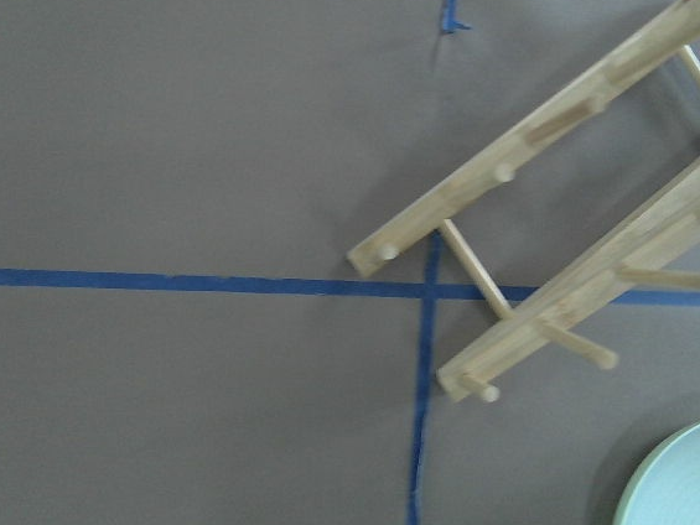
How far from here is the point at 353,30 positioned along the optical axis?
0.378m

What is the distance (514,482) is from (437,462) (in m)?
0.058

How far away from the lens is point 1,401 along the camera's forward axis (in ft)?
1.136

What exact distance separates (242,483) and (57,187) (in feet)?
0.707

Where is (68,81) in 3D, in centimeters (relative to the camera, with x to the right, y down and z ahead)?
(-17.1, -11.1, 35.4)

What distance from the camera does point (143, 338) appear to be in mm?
359

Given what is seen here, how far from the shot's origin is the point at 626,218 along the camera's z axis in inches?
15.74

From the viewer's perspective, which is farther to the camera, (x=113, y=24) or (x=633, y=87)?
(x=633, y=87)

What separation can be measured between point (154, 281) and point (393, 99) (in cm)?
19.4

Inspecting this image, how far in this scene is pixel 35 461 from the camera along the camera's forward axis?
0.349 m

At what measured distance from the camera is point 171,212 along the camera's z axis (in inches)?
14.27

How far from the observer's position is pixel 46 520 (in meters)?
0.349

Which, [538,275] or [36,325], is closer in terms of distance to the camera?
[36,325]

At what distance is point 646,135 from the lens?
40.5cm

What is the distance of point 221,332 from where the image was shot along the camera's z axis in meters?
0.365

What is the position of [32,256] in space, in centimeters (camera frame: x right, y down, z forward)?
(-19.0, -0.3, 35.0)

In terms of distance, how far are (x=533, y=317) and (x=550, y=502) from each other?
0.135m

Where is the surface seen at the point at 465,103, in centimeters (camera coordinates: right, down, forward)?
(7.8, -10.8, 39.0)

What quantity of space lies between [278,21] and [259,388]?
0.236 m

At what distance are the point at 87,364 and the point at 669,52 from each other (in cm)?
39.8
